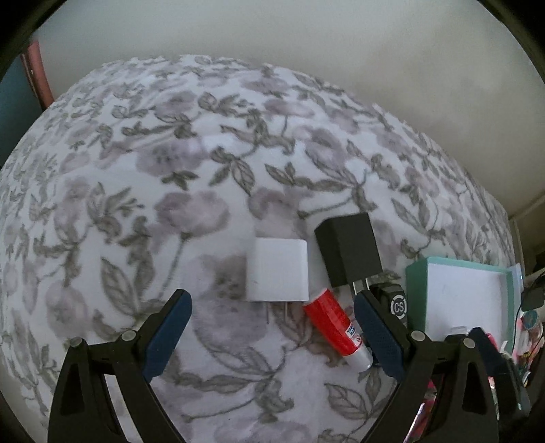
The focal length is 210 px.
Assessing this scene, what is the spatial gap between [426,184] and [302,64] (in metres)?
0.309

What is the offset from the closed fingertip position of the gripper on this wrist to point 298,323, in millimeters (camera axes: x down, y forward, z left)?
(31, 13, -20)

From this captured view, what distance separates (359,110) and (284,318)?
1.022ft

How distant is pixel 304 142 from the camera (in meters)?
0.208

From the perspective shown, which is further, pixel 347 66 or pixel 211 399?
pixel 347 66

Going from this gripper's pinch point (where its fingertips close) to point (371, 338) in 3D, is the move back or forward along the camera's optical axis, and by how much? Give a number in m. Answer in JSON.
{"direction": "back", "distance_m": 0.046}

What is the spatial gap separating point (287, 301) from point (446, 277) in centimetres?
19.4

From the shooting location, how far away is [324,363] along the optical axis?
0.133 m

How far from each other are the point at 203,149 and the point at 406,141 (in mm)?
295

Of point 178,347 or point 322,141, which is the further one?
point 322,141

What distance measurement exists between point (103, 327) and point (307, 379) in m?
0.166

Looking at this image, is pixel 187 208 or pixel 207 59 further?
pixel 207 59

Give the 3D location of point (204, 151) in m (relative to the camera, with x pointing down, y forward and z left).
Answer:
(-0.082, 0.189, 0.067)

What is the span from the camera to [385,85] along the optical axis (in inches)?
10.87

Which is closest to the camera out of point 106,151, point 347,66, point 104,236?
point 104,236

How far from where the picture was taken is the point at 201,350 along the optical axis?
0.413 feet

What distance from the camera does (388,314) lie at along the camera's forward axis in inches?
3.19

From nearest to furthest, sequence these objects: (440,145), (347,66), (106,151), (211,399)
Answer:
1. (211,399)
2. (106,151)
3. (347,66)
4. (440,145)

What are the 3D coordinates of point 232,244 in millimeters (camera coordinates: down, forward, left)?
(8, 160, 31)

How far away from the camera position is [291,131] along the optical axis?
0.218 metres

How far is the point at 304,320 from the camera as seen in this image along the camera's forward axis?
0.475 ft

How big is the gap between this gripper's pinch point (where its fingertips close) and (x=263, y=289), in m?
0.007

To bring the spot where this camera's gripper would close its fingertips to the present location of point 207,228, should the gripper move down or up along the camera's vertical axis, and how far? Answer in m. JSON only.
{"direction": "up", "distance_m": 0.039}

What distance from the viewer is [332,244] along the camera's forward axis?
0.486 feet

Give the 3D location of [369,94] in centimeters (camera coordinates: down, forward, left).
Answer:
(-27.1, 30.8, -18.9)

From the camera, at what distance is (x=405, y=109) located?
0.975 ft

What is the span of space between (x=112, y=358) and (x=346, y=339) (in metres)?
0.134
